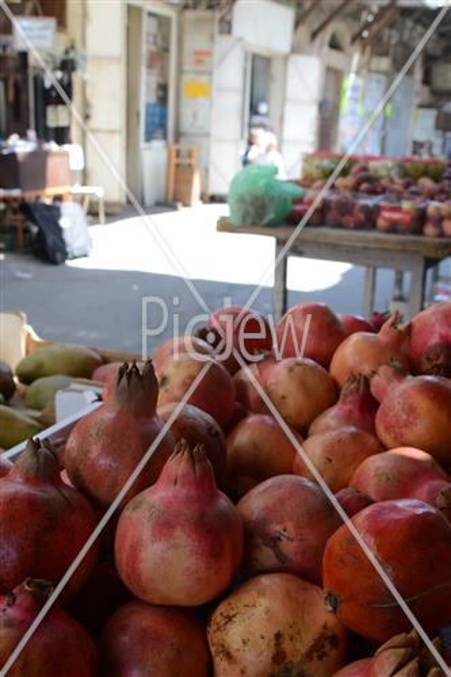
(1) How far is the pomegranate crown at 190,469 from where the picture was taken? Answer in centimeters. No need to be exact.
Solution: I'd estimate 83 centimeters.
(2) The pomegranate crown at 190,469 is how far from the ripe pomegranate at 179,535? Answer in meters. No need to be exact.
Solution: About 0.05 meters.
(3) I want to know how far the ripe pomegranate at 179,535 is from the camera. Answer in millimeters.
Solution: Roughly 819 millimeters from the viewpoint.
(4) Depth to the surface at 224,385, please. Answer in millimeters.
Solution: About 915 millimeters.
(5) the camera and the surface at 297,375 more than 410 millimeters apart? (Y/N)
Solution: Y
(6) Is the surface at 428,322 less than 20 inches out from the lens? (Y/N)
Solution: N
